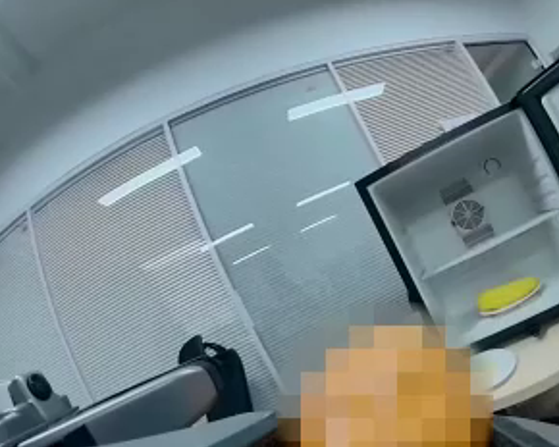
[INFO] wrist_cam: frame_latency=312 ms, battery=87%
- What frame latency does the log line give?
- 312 ms
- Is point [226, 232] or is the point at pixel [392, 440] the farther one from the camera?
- Point [226, 232] is the farther one.
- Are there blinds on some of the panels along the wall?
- Yes, there are.
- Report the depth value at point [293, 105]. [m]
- 1.90 metres, roughly.
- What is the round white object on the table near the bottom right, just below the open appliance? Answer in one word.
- Plate
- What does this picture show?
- A tilted view of a room with glass partition panels and blinds, an open appliance holding a yellow item on the right, and a pixelated orange patch at the bottom.
